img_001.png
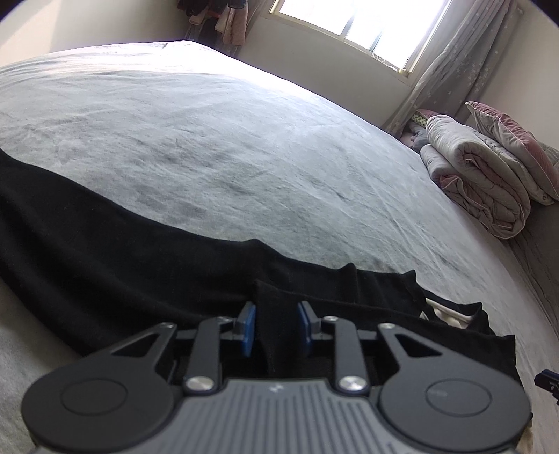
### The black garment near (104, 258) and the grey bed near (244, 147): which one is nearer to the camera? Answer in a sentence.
It's the black garment.

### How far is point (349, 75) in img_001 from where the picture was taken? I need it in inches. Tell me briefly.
74.1 inches from the camera.

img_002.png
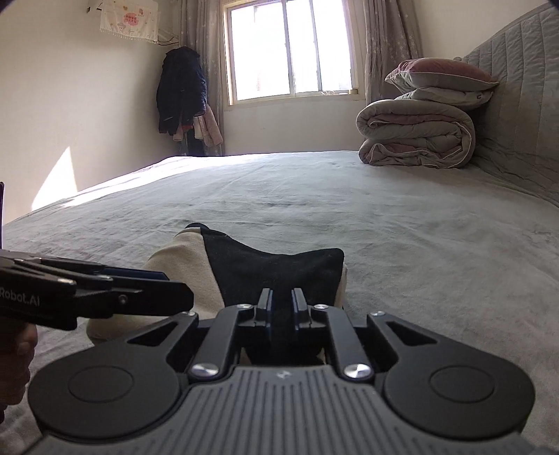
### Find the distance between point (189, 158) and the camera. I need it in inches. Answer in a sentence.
Its depth is about 67.9 inches.

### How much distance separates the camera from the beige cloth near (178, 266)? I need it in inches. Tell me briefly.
Depth: 8.0 inches.

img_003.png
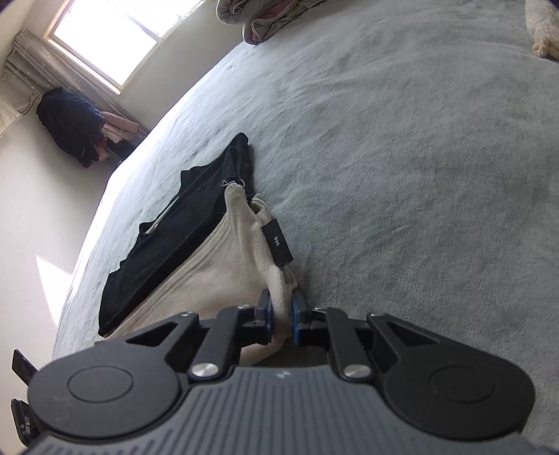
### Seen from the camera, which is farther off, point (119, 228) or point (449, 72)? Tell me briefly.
Point (119, 228), by depth.

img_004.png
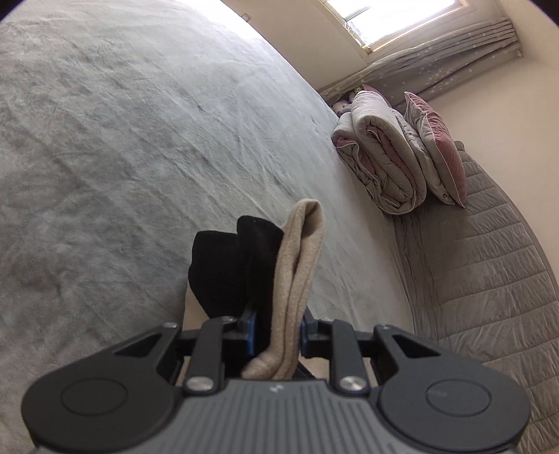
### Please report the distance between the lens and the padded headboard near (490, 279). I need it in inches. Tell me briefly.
About 29.8 inches.

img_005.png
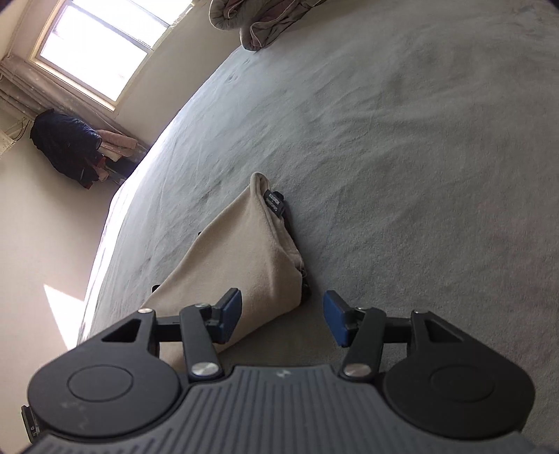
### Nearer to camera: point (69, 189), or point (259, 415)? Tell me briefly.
Point (259, 415).

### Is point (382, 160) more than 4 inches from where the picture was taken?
Yes

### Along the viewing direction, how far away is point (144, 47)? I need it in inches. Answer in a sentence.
I'd say 66.5 inches.

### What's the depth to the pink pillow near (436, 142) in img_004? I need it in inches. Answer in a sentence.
The camera is 34.1 inches from the pink pillow near (436, 142) in img_004.

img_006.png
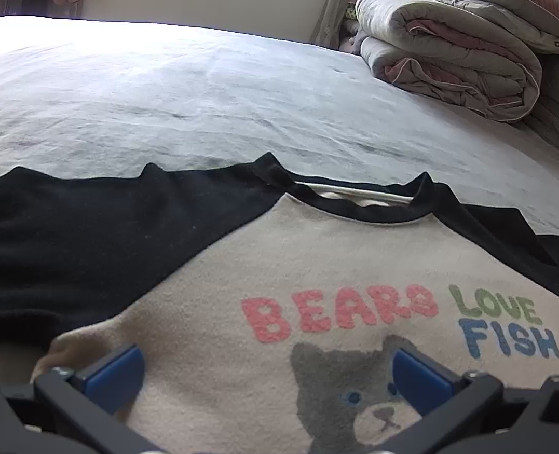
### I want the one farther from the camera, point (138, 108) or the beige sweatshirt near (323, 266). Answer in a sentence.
It would be point (138, 108).

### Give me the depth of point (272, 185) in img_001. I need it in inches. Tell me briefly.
Maybe 11.8 inches.

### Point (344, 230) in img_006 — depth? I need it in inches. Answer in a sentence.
The camera is 10.1 inches from point (344, 230) in img_006.

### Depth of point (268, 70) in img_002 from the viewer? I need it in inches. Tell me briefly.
Maybe 94.9 inches.

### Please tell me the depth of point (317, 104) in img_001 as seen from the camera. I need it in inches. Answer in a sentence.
It's 35.7 inches away.

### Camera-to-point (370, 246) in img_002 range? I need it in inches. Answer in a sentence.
It's 13.2 inches away.

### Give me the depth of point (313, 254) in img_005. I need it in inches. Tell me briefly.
About 8.4 inches from the camera.

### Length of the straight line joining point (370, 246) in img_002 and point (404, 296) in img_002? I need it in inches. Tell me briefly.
Estimated: 4.5 inches.

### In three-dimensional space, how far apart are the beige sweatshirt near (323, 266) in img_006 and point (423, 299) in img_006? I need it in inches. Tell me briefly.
Somewhere around 2.4 inches.

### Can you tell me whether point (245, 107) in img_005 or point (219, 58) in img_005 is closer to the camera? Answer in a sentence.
Point (245, 107) in img_005 is closest.

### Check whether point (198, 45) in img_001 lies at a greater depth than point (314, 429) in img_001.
Yes

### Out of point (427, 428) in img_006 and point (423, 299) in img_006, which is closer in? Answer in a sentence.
Point (427, 428) in img_006 is closer to the camera.

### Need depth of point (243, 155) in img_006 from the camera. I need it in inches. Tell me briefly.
Roughly 13.2 inches from the viewpoint.

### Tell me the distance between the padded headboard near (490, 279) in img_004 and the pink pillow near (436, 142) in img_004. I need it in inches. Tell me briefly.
23.3 inches

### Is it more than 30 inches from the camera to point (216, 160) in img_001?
No

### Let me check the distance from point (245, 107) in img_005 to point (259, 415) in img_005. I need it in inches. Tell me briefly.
About 21.5 inches apart.

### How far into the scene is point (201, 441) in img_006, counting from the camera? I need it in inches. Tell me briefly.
Close to 4.6 inches.

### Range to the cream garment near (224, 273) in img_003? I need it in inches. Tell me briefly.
About 7.7 inches from the camera.

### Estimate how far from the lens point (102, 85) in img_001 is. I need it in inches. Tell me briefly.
Roughly 13.7 inches from the viewpoint.

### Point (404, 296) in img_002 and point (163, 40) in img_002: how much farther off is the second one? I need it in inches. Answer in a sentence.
I'd say 70.3 inches.

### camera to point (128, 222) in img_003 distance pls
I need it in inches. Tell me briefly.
About 23.6 inches.

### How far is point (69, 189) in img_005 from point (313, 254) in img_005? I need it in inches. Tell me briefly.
Straight line: 104.7 inches.

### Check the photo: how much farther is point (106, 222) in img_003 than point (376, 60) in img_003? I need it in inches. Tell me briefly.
Something like 25.5 inches.

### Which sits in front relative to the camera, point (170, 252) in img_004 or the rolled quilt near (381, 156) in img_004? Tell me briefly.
Point (170, 252) in img_004, by the look of it.

